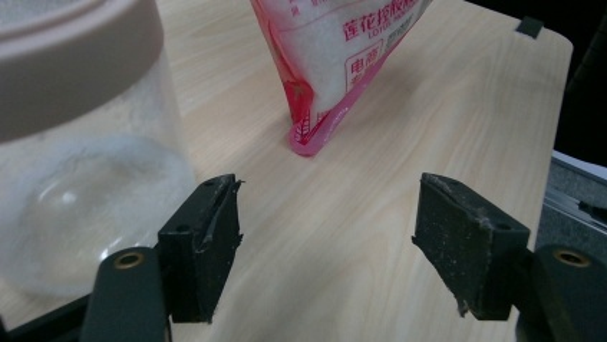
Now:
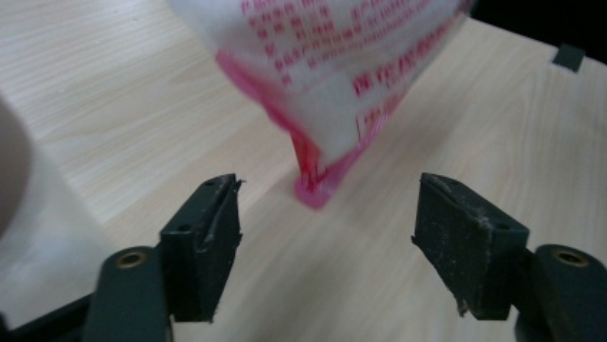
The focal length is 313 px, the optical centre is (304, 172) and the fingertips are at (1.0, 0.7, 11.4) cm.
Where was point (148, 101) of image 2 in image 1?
[173, 50]
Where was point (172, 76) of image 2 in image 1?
[193, 32]
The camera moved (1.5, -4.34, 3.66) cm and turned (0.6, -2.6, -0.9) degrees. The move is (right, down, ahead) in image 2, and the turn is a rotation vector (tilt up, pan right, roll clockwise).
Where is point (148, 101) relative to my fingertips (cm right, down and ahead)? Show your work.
In image 1: (173, 50)
Lens distortion: small
With the camera's turn undone = (173, 50) rotated by (-0.6, 2.6, 0.9) degrees = (192, 54)
Parallax in y = 54 - 101 = -47 px
Pixels from centre = 54 - 172 = -118 px
Depth = (focal length · move down - pixels from centre · move ahead) / parallax = (313 · (-4.34) - (-118) · 3.66) / (-47) = (-1358.42 - (-431.88)) / (-47) = -926.54 / (-47) = 19.7 cm
Right of the camera = (x - centre x) · depth / focal length = (148 - 304) · 19.7 / 313 = -9.8 cm
Down from the camera = (y - centre y) · depth / focal length = (101 - 172) · 19.7 / 313 = -4.5 cm
Offset = (right, down, depth) - fingertips = (-9.8, -4.5, 19.7) - (1.0, 0.7, 11.4) = (-10.8, -5.2, 8.3) cm
Between the fingers? no
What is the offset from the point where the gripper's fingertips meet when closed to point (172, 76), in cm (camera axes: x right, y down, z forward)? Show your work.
In image 1: (193, 32)
Lens distortion: small
With the camera's turn undone = (193, 32) rotated by (-0.6, 2.6, 0.9) degrees = (211, 36)
Parallax in y = 36 - 76 = -40 px
Pixels from centre = 36 - 172 = -136 px
Depth = (focal length · move down - pixels from centre · move ahead) / parallax = (313 · (-4.34) - (-136) · 3.66) / (-40) = (-1358.42 - (-497.76)) / (-40) = -860.66 / (-40) = 21.5 cm
Right of the camera = (x - centre x) · depth / focal length = (172 - 304) · 21.5 / 313 = -9.1 cm
Down from the camera = (y - centre y) · depth / focal length = (76 - 172) · 21.5 / 313 = -6.6 cm
Offset = (right, down, depth) - fingertips = (-9.1, -6.6, 21.5) - (1.0, 0.7, 11.4) = (-10.1, -7.3, 10.1) cm
Between the fingers? no
